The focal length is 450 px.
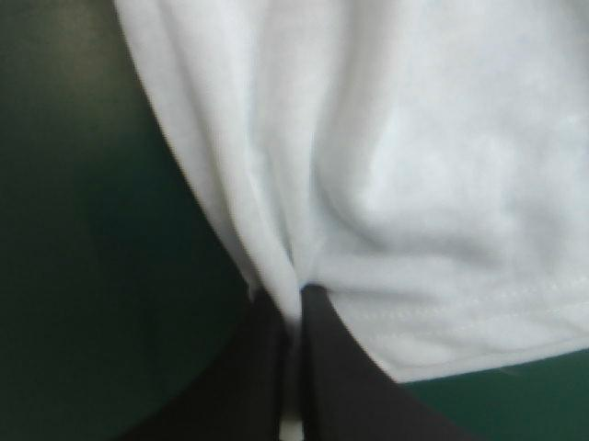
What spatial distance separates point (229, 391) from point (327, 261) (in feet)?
0.13

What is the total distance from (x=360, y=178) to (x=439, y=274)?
0.03 meters

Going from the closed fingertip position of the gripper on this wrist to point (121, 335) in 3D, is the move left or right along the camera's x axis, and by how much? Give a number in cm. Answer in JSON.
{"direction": "left", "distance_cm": 4.3}

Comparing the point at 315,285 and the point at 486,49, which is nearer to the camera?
the point at 486,49

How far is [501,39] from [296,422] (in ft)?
0.32

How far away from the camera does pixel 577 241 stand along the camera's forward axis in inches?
4.06

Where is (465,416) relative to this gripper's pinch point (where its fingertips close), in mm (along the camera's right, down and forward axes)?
(49, 32, 13)

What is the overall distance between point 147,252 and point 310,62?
2.09 inches

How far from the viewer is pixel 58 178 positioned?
0.295 feet

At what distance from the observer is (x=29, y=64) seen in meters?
0.08

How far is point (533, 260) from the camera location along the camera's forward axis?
0.348ft

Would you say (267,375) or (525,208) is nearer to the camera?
(267,375)

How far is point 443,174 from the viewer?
93 millimetres

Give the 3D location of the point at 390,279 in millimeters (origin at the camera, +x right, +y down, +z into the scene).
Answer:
(23, 19, 105)

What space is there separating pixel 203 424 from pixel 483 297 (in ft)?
0.25

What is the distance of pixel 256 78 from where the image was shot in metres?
0.08

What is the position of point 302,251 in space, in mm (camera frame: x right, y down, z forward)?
(3, 12, 100)

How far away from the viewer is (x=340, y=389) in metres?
0.07

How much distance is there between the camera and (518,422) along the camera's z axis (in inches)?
5.32

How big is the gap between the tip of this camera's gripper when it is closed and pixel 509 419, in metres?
0.07

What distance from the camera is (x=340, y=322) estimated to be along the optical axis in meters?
0.10

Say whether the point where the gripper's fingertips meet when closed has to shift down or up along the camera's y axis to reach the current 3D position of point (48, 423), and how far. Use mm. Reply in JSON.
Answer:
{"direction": "down", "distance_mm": 30}

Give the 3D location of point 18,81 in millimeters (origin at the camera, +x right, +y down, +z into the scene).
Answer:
(-48, -20, 80)

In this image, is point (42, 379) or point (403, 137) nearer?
point (403, 137)
